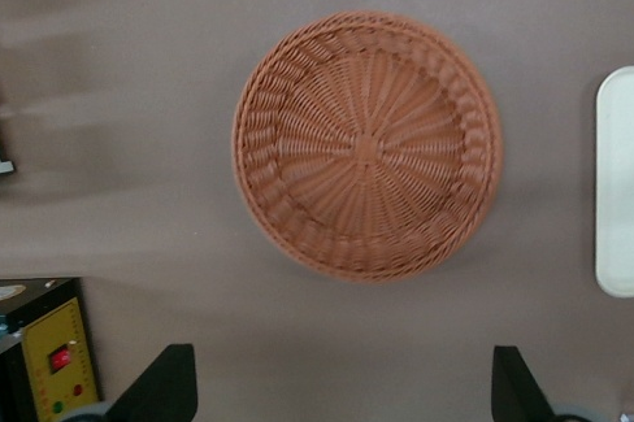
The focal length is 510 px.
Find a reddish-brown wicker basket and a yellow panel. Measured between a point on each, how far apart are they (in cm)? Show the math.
Reddish-brown wicker basket: at (365, 144), depth ≈ 58.1 cm
Yellow panel: at (74, 379), depth ≈ 64.0 cm
Offset across the image ≈ 47.6 cm
Depth offset = 64.0 - 58.1 = 5.9 cm
Total distance = sqrt(offset across the image^2 + depth offset^2) = sqrt(47.6^2 + 5.9^2) = 48.0 cm
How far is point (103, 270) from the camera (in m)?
0.660
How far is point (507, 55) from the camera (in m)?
0.564
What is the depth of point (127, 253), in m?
0.652
